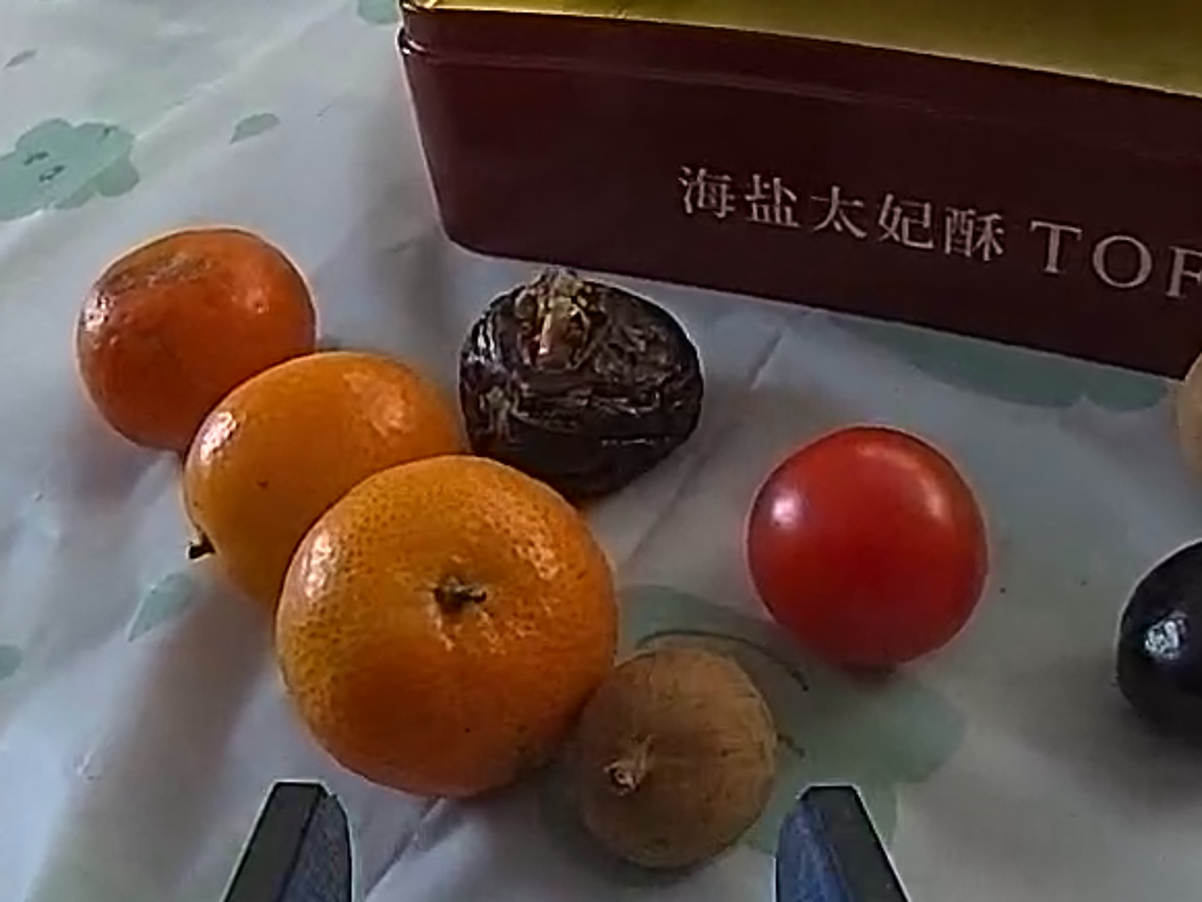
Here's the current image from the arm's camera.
### A sideways reach starts at the brown longan located at (675, 754) and ends at the red tomato located at (865, 540). Which image direction is that, right or left?
right

### Pushing the red tomato located at (865, 540) away from the brown longan located at (675, 754): right or left, camera view?
right

